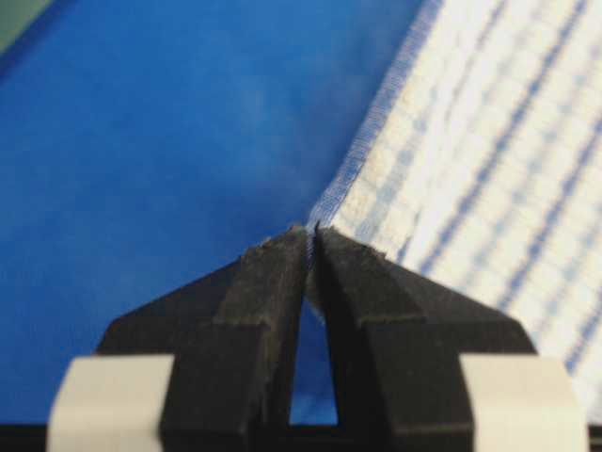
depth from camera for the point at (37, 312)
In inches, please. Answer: roughly 8 inches
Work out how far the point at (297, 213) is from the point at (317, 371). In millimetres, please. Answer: roughly 53 millimetres
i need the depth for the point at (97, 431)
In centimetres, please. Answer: roughly 6 centimetres
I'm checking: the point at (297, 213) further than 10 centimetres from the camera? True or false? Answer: true
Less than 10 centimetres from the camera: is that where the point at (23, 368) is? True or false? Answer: false
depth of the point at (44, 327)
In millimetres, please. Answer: roughly 195 millimetres
